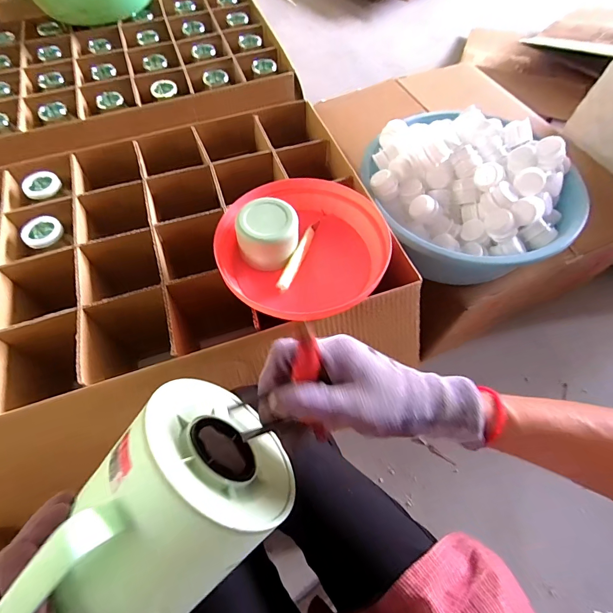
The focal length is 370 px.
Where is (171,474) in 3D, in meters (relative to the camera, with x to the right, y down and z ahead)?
(-0.082, 0.102, 0.219)

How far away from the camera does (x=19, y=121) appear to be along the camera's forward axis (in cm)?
71.8

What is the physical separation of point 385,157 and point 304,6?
1.950m

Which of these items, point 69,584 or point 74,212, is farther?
point 74,212

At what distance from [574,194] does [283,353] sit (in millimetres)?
704

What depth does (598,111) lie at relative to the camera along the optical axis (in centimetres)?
99.4

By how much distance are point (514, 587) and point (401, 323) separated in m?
0.334

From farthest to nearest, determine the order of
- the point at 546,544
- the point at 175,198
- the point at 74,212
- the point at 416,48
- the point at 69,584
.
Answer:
the point at 416,48 → the point at 546,544 → the point at 175,198 → the point at 74,212 → the point at 69,584

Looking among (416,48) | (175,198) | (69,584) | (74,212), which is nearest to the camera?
(69,584)

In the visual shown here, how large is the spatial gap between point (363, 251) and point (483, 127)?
386 millimetres

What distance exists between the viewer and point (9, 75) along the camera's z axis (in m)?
0.800

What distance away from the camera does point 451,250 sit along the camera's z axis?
0.592 m

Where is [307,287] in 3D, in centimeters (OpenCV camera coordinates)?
(0.0, -2.7, 51.5)

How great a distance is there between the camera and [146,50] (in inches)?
34.86

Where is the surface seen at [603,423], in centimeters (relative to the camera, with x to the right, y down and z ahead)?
(20.9, 8.3, 27.1)

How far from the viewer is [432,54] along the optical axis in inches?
70.81

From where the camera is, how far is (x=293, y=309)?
48.8 cm

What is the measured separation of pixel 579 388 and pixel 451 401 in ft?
3.276

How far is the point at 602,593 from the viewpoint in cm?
77.5

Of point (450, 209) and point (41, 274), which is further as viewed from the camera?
point (450, 209)

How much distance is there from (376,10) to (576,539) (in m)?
2.337

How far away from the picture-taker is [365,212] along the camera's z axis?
0.536m
